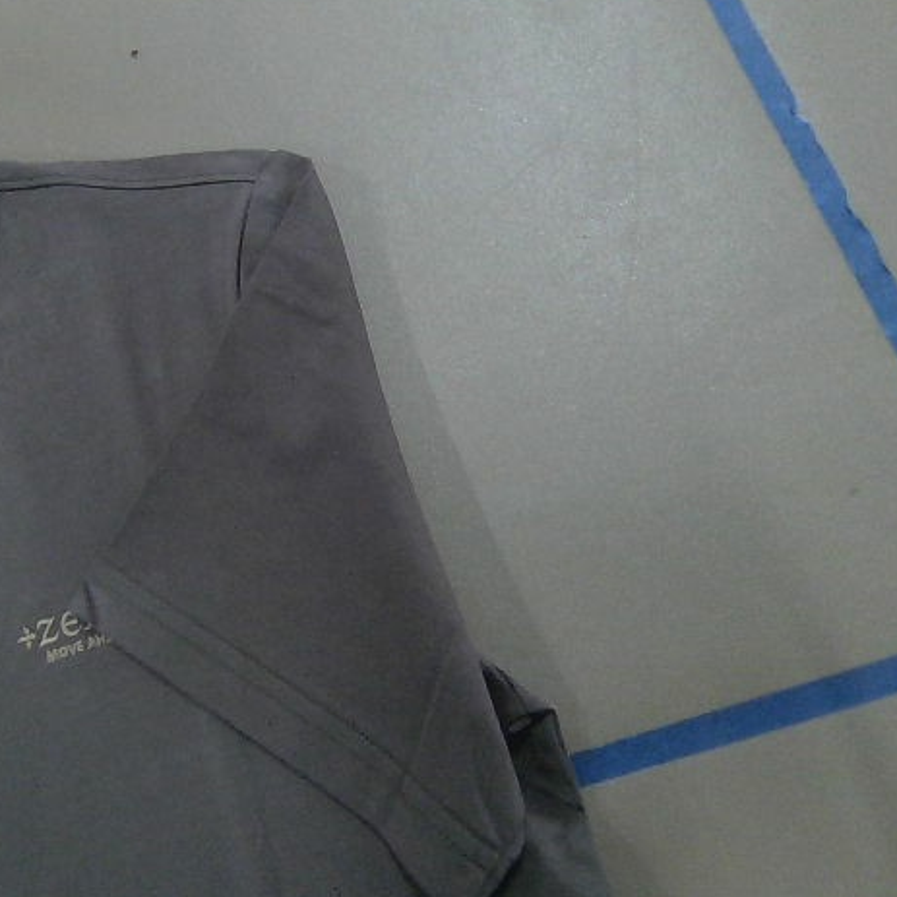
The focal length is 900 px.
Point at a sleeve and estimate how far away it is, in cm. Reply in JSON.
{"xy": [270, 576], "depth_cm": 31.5}
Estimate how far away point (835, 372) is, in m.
0.281
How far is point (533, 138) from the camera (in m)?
0.328
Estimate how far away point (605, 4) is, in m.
0.333
